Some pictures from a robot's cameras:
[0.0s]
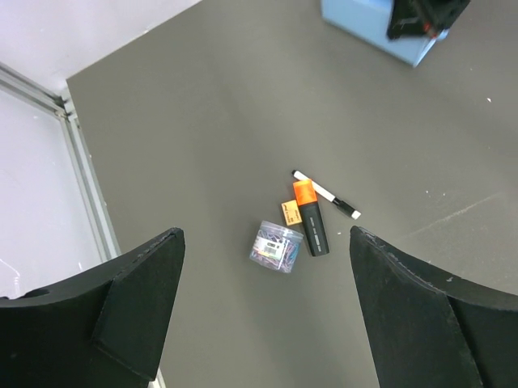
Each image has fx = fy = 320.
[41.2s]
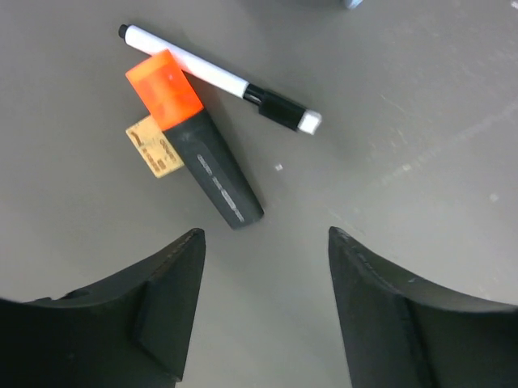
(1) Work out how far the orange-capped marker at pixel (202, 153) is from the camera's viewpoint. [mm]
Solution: 169
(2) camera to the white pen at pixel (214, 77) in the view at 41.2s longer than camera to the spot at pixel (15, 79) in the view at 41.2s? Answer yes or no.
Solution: no
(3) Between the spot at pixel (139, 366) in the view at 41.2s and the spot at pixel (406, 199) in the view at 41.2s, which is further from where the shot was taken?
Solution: spot at pixel (406, 199) in the view at 41.2s
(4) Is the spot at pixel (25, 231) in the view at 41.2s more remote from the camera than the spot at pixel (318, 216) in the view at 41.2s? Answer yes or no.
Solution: yes
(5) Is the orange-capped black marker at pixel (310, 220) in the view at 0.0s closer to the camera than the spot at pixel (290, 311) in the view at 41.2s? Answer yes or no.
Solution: no
